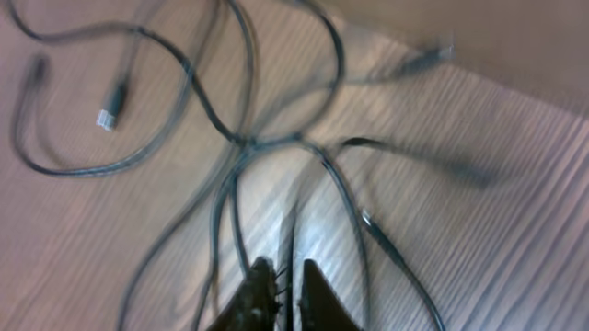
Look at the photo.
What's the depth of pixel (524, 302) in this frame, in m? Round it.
0.17 metres
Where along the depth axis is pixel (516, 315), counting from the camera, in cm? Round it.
17 centimetres
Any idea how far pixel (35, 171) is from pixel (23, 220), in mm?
44 millimetres
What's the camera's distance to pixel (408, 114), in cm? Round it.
20 centimetres
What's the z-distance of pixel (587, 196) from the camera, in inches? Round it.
7 inches
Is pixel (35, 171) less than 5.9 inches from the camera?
No
